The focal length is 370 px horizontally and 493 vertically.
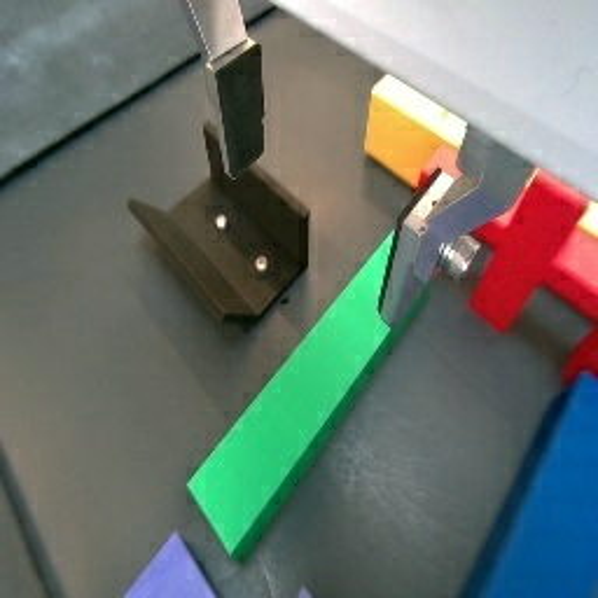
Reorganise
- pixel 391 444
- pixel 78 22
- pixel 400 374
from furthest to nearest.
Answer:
pixel 78 22
pixel 400 374
pixel 391 444

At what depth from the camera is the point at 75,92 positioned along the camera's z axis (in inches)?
14.93

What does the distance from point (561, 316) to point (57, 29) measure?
507 mm

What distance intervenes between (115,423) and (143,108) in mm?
275

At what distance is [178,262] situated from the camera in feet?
0.854

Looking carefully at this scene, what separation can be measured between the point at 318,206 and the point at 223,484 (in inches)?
8.03

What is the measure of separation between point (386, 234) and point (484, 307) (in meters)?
0.090

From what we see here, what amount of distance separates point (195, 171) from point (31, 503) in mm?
240

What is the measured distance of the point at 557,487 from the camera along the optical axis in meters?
0.190

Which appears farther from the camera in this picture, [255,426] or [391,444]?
[391,444]

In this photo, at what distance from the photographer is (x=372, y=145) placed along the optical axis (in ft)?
1.138

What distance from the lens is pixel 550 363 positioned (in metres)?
0.262

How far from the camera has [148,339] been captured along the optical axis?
0.275 meters

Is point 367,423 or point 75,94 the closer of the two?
point 367,423

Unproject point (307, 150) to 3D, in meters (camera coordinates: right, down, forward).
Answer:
(0.015, -0.112, 0.367)

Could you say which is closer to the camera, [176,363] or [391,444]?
[391,444]

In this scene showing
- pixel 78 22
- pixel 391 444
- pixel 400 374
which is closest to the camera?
pixel 391 444

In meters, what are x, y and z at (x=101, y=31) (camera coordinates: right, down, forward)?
(-0.206, -0.216, 0.389)

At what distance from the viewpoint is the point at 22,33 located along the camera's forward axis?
0.357m

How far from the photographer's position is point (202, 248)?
1.000ft

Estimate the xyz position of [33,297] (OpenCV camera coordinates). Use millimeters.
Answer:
(-210, -1, 293)

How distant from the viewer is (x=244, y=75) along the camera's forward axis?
5.32 inches

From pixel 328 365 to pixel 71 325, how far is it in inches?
7.99
